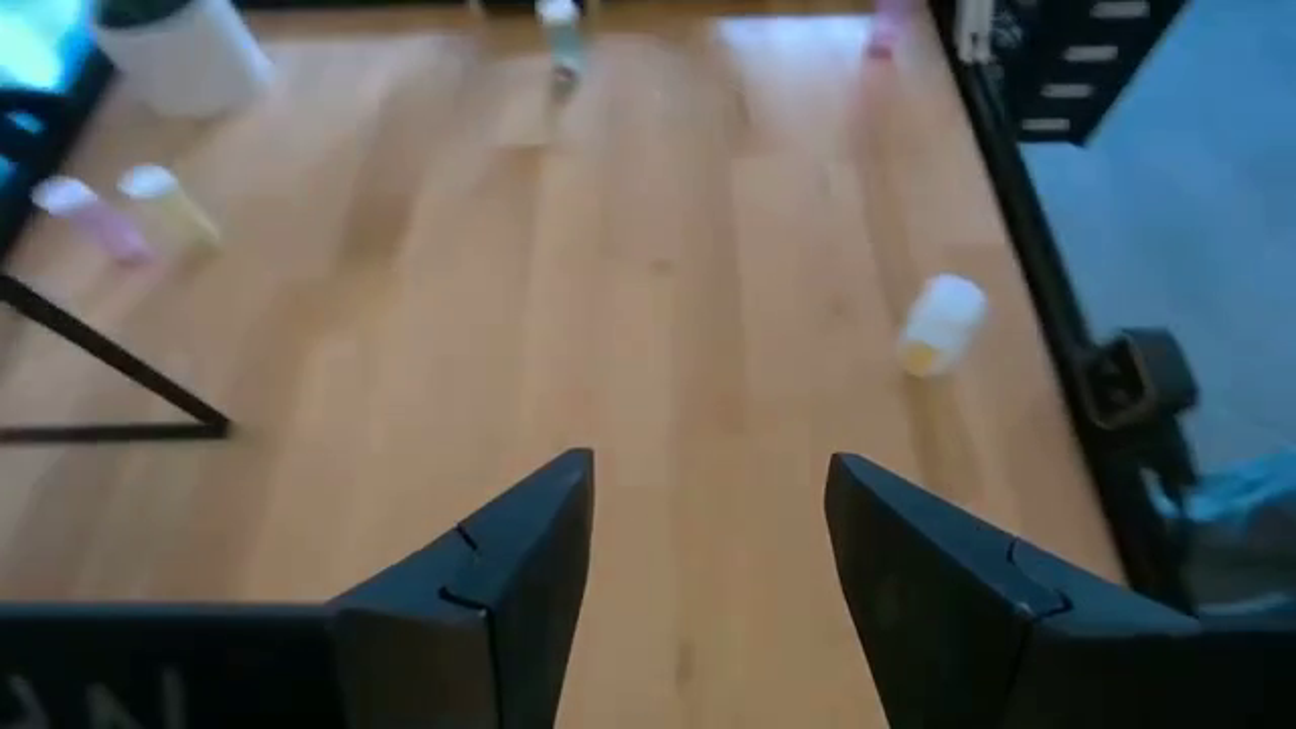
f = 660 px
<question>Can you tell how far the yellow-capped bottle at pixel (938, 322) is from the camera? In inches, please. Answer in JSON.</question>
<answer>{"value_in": 14.0}</answer>
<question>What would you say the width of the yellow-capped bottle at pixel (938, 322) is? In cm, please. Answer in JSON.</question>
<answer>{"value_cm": 3.5}</answer>
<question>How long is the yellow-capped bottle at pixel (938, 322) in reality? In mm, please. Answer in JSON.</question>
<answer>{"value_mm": 66}</answer>
